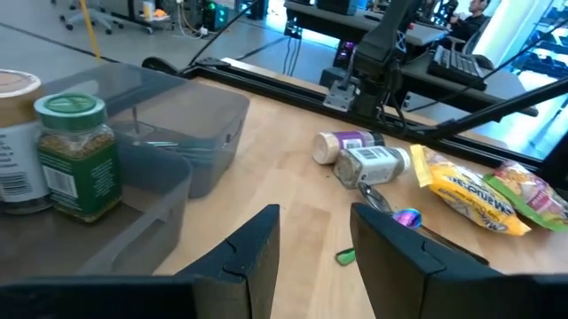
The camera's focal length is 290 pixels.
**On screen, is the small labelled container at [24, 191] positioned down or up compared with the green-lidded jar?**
Down.

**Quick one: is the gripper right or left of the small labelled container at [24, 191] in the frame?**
Right.

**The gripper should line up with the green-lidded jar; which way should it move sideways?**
Left.

